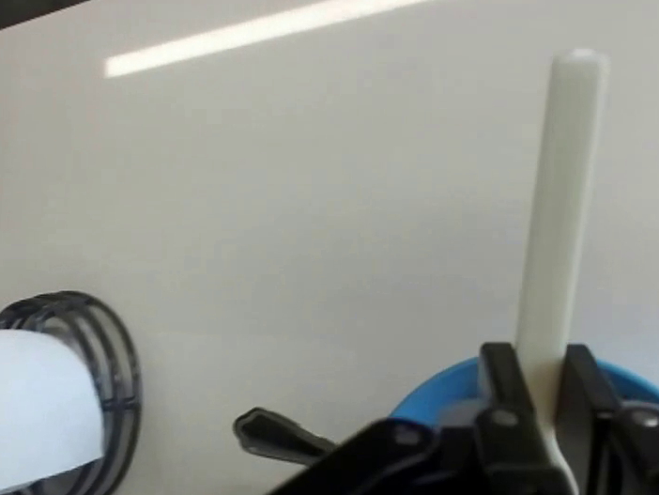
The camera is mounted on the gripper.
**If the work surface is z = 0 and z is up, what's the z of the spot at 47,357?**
It's 6.2 cm up.

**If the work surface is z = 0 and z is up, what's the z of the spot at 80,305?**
It's 1.9 cm up.

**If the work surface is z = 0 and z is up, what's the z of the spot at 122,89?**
Its height is 0.0 cm.

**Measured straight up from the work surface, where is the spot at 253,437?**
It's 9.0 cm up.

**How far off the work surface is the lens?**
It's 32.5 cm up.

